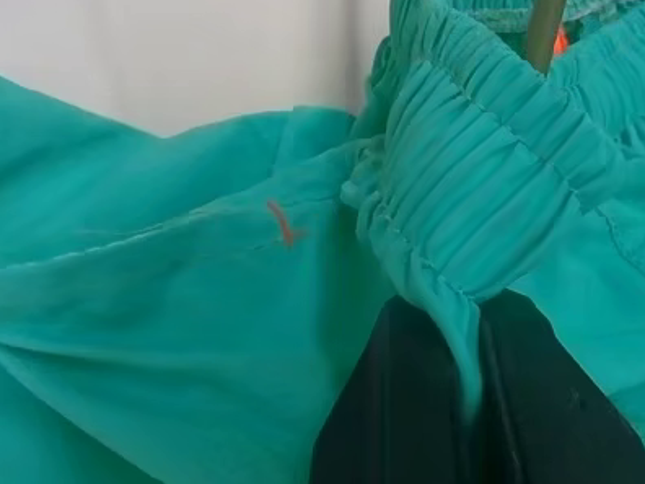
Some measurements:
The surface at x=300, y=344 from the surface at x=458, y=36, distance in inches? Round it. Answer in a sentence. The segment joining the surface at x=300, y=344 and the surface at x=458, y=36 has a length of 2 inches.
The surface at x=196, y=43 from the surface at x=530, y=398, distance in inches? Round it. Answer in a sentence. The segment joining the surface at x=196, y=43 and the surface at x=530, y=398 has a length of 7 inches.
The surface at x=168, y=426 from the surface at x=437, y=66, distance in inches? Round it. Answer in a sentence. The segment joining the surface at x=168, y=426 and the surface at x=437, y=66 has a length of 3 inches.
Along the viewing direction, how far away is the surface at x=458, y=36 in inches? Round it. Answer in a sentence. From the viewpoint of this photo, the surface at x=458, y=36 is 3 inches away.
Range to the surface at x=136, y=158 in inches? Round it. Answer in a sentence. The surface at x=136, y=158 has a depth from the camera of 6 inches.
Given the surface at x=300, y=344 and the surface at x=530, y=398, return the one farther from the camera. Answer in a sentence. Of the surface at x=300, y=344 and the surface at x=530, y=398, the camera is farther from the surface at x=300, y=344.
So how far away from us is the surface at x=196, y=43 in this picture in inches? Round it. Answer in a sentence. The distance from the camera to the surface at x=196, y=43 comes out to 8 inches.
